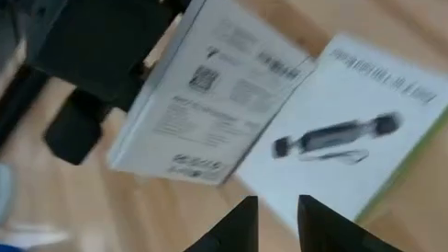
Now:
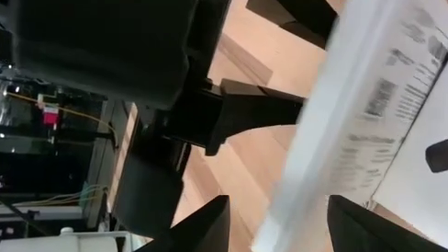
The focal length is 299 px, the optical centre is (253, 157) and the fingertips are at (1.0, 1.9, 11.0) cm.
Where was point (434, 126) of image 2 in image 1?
[286, 124]
